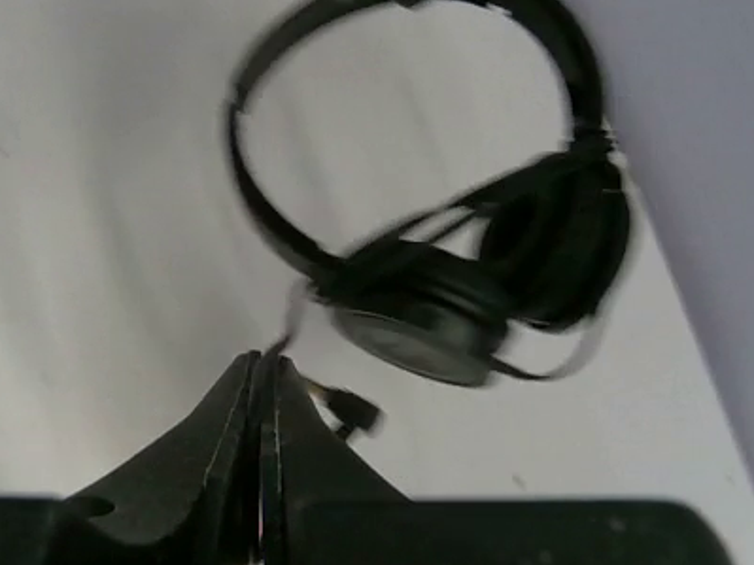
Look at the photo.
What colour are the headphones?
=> Black
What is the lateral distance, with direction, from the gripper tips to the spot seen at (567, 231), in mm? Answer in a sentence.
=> The left/right gap between the gripper fingers and the spot seen at (567, 231) measures 101 mm to the right.
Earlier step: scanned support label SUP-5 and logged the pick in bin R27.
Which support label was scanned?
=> SUP-5
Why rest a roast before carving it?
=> Resting helps the meat keep more of its juices when it is cut.
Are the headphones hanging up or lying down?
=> Lying down
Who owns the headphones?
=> I can't tell who owns them from the photo.
